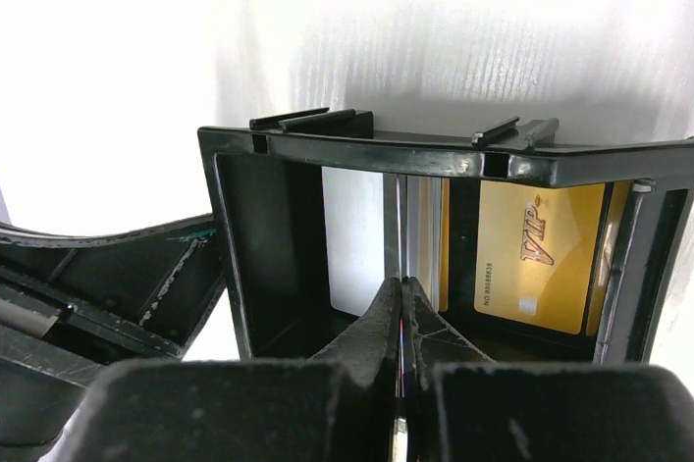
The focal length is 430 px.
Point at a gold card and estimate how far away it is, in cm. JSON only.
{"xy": [538, 221], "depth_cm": 18.5}
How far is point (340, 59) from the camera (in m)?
0.215
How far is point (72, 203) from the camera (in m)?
0.389
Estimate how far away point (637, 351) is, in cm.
16.4
